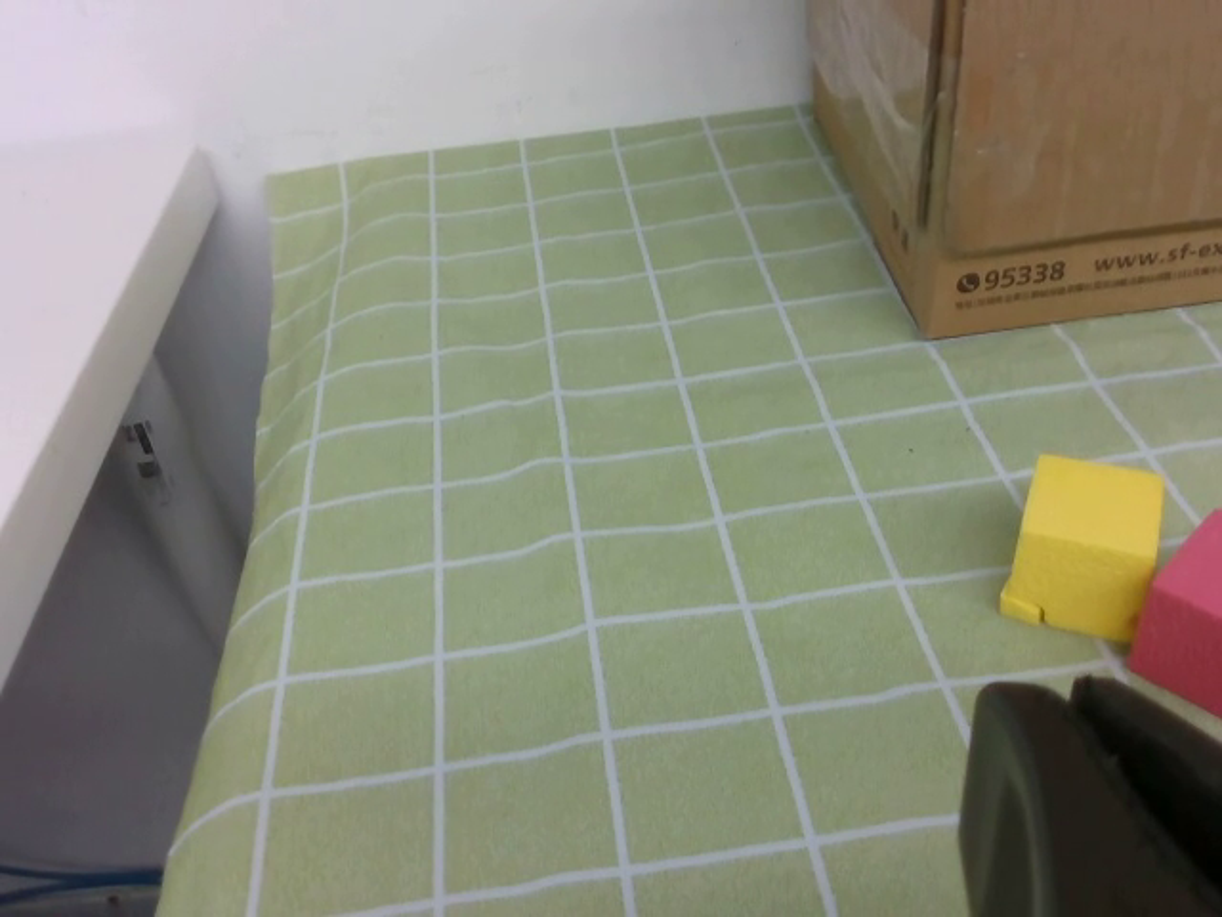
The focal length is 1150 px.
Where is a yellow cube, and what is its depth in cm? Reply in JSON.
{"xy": [1087, 547], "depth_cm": 32.7}
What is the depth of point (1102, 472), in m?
0.347
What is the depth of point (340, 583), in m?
0.395
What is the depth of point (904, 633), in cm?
35.4
